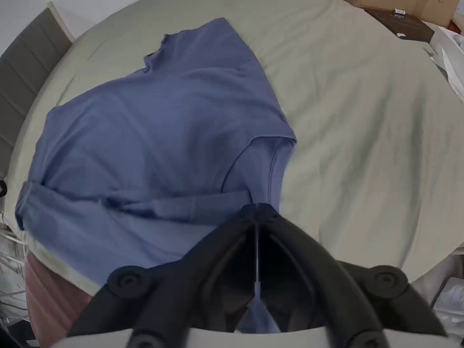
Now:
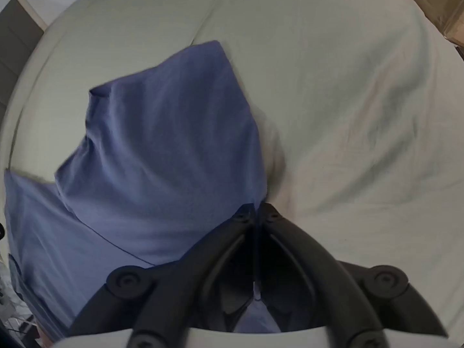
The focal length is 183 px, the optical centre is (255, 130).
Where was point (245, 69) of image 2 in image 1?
[237, 24]
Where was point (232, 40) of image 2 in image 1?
[231, 18]
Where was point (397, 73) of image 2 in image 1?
[304, 18]
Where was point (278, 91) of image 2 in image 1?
[249, 27]
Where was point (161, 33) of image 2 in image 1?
[197, 19]
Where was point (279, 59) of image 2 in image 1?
[250, 20]
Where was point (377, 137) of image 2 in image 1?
[289, 33]
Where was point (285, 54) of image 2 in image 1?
[252, 19]
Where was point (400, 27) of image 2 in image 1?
[313, 5]
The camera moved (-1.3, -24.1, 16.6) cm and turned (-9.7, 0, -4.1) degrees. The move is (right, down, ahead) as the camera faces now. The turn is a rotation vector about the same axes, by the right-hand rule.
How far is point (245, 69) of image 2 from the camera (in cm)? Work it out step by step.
In image 1: (237, 24)
Lens distortion: too large to triangulate
Depth ≈ 14.9 cm
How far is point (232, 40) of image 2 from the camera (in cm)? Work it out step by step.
In image 1: (231, 18)
Lens distortion: too large to triangulate
Depth ≈ 16.2 cm
